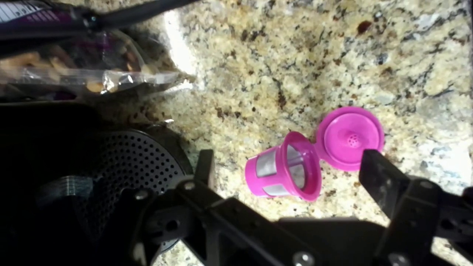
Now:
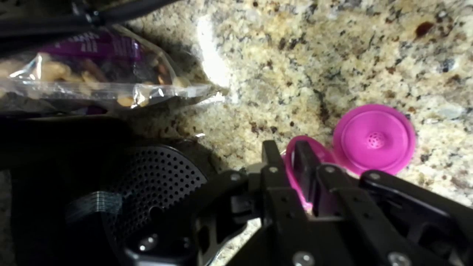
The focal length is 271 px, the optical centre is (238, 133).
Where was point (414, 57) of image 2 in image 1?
[356, 51]
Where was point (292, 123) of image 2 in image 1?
[253, 108]
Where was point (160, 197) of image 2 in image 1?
[131, 179]
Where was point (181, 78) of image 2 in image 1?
[150, 66]
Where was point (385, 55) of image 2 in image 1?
[332, 48]
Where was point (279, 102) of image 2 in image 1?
[242, 89]
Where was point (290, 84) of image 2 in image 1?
[251, 72]
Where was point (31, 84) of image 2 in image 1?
[1, 69]
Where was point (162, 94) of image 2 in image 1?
[132, 81]
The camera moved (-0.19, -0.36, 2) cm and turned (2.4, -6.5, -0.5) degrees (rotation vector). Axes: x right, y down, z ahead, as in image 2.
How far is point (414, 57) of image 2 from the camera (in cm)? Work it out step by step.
In image 1: (356, 51)
Lens distortion: small
Without the rotation = (356, 51) rotated by (-2.4, 6.5, 0.5) degrees = (394, 60)
Shift in x = 394 - 414 = -20 px
Pixels from centre = 394 - 238 = 156 px
Depth = (focal length * move right - pixels from centre * move ahead) / shift = (271 * (-0.19) - 156 * 2) / (-20) = (-51.49 - 312) / (-20) = -363.49 / (-20) = 18.2 cm
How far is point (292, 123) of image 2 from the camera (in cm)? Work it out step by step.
In image 1: (253, 108)
Lens distortion: small
Without the rotation = (253, 108) rotated by (-2.4, 6.5, 0.5) degrees = (284, 119)
Shift in x = 284 - 292 = -8 px, too small to triangulate
Depth: about 21.4 cm
